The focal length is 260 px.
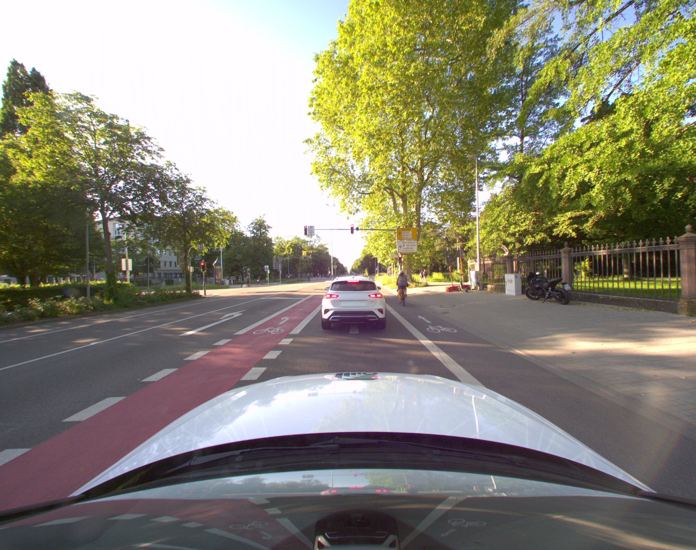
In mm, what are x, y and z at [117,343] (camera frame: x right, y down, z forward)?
(-5550, 1633, 6145)

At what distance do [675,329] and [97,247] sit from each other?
3091 centimetres

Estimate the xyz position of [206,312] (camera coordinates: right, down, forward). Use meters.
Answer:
(-6.43, 1.67, 11.41)

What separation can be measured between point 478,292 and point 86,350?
15.9m

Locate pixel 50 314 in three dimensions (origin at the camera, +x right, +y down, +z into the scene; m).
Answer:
(-13.24, 1.77, 11.40)

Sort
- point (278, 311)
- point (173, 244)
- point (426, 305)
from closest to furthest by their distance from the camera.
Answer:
point (278, 311)
point (426, 305)
point (173, 244)

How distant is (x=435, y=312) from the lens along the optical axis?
10359mm

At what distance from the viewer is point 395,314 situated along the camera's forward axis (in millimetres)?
9952

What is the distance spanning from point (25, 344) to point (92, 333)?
1.27 metres

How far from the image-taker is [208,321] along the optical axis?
8927mm

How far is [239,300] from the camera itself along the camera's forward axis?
17.3m

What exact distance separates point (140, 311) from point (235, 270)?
172ft

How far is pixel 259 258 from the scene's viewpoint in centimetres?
6474

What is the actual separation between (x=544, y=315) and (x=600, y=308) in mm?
1757

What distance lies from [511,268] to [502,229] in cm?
414

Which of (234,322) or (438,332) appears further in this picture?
(234,322)

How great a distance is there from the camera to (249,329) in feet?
24.5

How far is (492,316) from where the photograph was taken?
8.42 m

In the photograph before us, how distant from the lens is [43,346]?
642 cm

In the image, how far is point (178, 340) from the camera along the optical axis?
6364mm

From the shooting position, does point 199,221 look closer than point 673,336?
No

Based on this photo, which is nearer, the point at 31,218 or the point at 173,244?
the point at 31,218

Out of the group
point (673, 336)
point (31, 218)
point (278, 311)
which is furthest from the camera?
point (31, 218)
